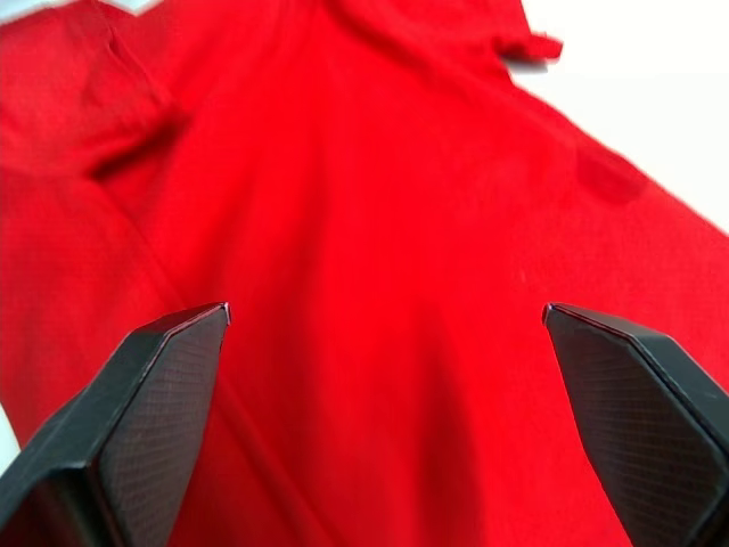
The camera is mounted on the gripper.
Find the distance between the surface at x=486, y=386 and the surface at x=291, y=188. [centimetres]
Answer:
11.1
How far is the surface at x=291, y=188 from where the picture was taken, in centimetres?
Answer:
19.0
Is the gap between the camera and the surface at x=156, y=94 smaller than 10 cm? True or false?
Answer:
False.
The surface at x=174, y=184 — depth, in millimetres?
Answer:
178
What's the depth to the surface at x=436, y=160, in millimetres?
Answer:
212
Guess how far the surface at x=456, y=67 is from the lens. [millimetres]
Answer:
248
